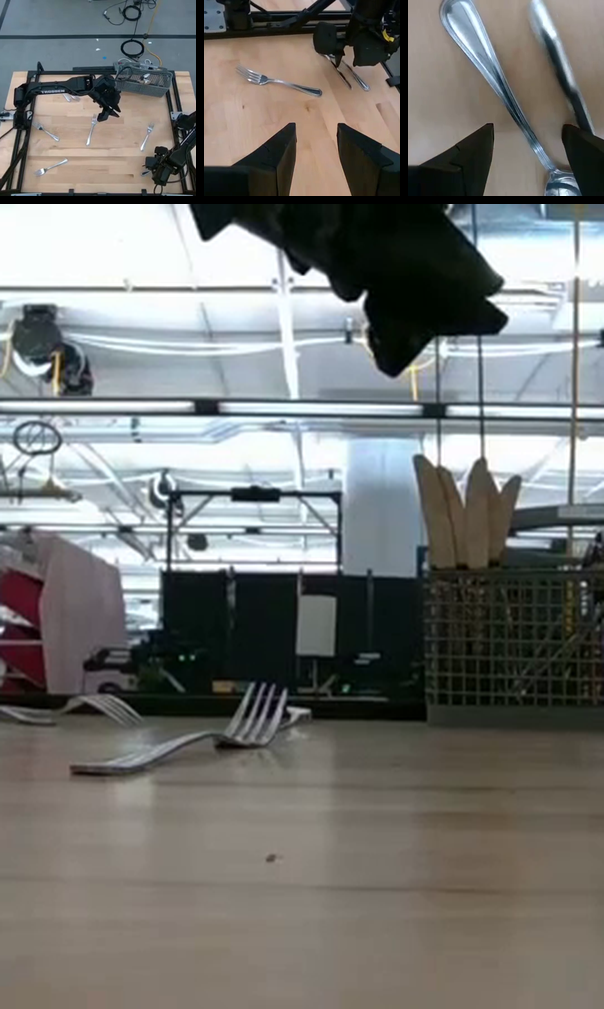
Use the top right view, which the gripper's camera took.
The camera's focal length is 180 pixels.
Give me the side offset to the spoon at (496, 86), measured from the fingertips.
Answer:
Centering the tool tip on the spoon at (496, 86) calls for a sideways translation of 0.8 in to the left.
